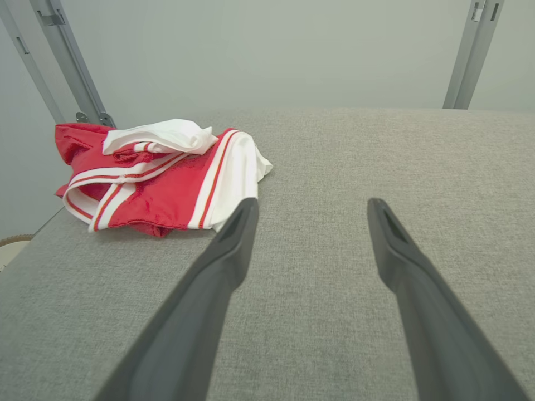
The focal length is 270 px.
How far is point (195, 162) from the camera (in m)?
0.273
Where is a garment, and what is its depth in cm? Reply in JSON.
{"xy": [155, 192], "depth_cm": 23.8}
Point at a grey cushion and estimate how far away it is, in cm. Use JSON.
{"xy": [521, 194], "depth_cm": 24.9}
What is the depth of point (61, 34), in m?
0.667
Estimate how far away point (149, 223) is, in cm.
21.4
